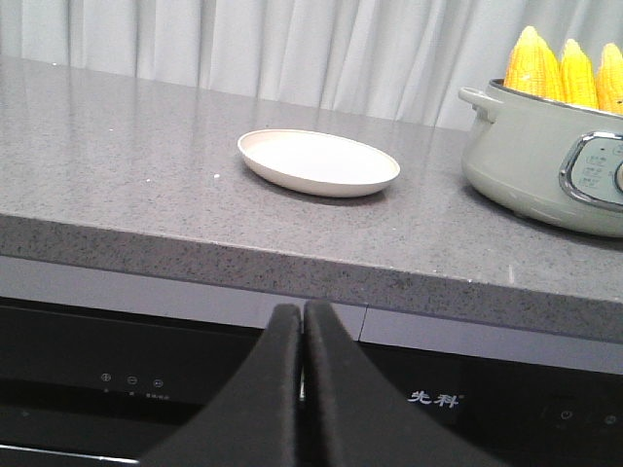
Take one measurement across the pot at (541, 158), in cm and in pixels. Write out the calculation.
Real span ~ 12.2 cm
Opposite edges: (525, 215), (558, 102)
Apparent span = sqrt((558 - 525)**2 + (215 - 102)**2) = 118 px
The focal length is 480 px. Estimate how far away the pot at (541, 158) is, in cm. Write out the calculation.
Depth = focal length * real span / apparent span = 480 * 12.2 / 118 = 49.6 cm
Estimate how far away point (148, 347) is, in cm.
45.0
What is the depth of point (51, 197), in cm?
42.3
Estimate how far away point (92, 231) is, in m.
0.391
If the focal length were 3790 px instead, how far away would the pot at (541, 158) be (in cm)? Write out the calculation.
Depth = focal length * real span / apparent span = 3790 * 12.2 / 118 = 391.8 cm
